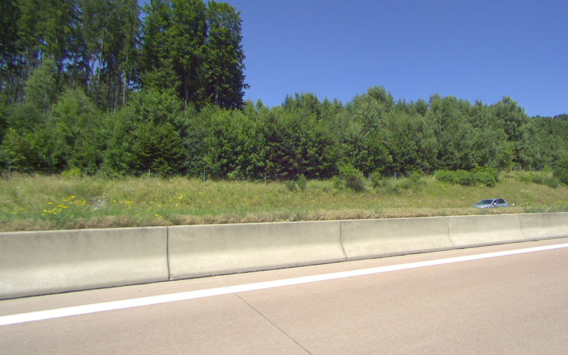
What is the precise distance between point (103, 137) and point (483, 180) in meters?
52.7

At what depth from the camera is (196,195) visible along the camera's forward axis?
29656 millimetres

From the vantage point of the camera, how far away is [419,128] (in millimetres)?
57555

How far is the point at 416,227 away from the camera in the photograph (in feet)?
27.9

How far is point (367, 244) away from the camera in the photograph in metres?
7.64

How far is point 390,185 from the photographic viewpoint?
41593 mm

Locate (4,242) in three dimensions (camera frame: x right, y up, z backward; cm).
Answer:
(-372, -83, -483)

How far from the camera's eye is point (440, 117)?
6914 centimetres

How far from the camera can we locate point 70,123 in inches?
1436

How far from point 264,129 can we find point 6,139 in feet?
78.7

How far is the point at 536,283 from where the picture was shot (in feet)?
17.7

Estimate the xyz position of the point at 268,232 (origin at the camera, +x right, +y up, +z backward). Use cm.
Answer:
(-30, -101, -663)

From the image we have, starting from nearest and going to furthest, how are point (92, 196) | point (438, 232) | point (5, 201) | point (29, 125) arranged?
point (438, 232) → point (5, 201) → point (92, 196) → point (29, 125)

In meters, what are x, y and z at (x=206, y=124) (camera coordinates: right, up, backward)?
(-9.28, 6.13, -42.55)

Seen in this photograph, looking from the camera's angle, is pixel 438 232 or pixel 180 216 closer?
pixel 180 216

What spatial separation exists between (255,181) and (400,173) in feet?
91.0

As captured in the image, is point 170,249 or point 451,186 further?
point 451,186

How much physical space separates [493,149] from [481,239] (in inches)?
2538

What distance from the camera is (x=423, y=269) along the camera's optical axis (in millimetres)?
6300

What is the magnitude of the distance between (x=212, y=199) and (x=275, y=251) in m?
23.5

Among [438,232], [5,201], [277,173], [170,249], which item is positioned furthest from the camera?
[277,173]

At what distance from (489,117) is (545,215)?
2904 inches
